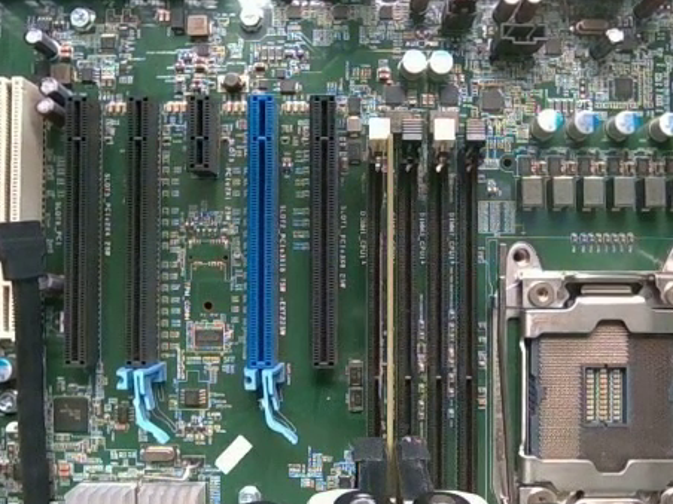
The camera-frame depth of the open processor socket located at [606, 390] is 195 mm.
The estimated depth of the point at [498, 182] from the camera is 202 mm.
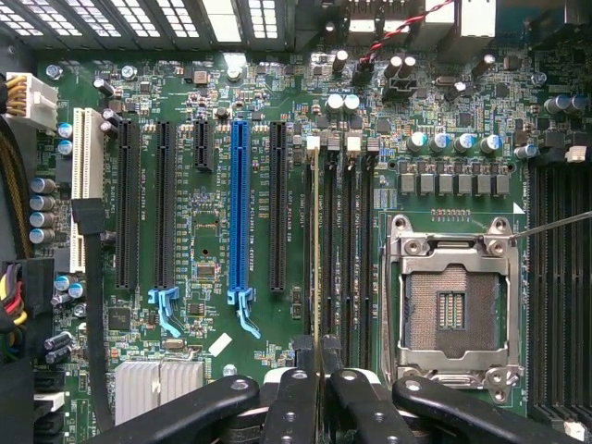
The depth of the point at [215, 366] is 201 mm.
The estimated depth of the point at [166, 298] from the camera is 190 mm.
